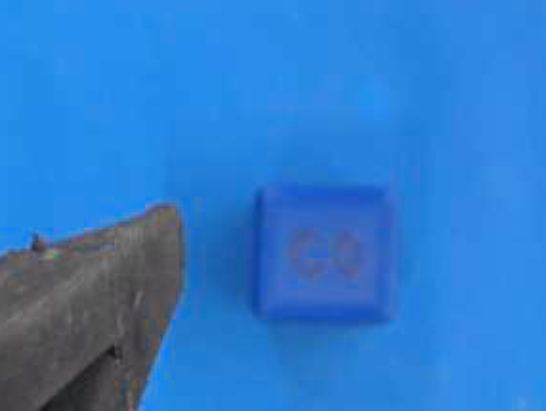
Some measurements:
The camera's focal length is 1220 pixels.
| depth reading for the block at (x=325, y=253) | 33.4 cm |
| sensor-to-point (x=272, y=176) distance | 37.6 cm |
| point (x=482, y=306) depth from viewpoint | 37.4 cm |
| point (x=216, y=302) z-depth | 37.5 cm |
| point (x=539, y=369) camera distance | 37.3 cm |
